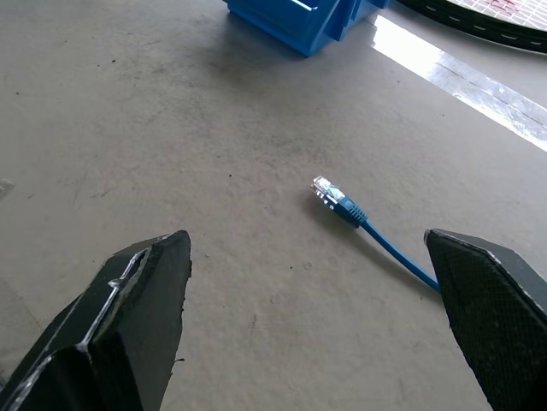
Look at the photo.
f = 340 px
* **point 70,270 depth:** 17 cm
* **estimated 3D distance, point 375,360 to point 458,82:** 25 cm
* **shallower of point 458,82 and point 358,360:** Point 358,360
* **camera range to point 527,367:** 6 cm
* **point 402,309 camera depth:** 18 cm
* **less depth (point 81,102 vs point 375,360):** Point 375,360
